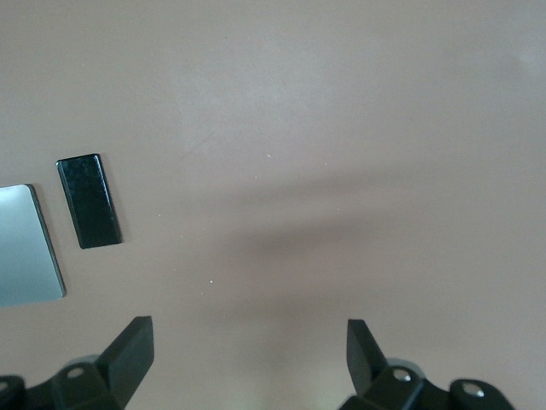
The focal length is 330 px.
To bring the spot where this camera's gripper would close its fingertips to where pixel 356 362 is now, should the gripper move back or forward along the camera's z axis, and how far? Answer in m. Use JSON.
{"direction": "back", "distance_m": 0.032}

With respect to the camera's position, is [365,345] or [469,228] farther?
[469,228]

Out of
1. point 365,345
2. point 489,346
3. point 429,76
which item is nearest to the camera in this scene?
point 365,345

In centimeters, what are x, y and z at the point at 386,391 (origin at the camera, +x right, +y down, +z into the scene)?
(3.3, 5.5, 9.7)

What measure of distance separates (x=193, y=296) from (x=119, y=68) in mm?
404

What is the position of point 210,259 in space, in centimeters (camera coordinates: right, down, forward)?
(-11.5, 9.4, 58.6)

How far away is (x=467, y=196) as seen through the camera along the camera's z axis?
0.558m

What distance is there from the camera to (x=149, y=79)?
1.716ft

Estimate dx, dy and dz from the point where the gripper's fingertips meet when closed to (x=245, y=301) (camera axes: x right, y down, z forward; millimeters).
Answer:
(-44, 115, 439)

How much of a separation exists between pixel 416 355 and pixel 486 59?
53.0cm

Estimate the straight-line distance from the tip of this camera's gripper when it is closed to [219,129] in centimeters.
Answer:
42.5

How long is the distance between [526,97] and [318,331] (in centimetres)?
52.7

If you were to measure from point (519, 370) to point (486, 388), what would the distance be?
2.362 ft

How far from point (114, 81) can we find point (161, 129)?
0.339ft

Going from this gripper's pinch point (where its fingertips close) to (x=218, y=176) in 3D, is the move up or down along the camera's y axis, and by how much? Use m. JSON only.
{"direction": "up", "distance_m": 0.110}

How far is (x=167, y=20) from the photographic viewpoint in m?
0.505

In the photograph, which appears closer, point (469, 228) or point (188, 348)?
point (469, 228)

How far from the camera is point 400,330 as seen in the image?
0.613m

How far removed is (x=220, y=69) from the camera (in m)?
0.519

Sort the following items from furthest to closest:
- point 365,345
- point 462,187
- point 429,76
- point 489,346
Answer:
point 489,346 → point 462,187 → point 429,76 → point 365,345

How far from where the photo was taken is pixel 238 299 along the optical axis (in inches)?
23.70

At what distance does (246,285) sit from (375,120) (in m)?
0.361

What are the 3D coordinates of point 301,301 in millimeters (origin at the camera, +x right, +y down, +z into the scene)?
(48, 173, 601)

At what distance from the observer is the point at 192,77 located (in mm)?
522

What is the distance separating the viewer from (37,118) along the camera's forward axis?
53.7 cm

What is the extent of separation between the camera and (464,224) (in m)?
0.568
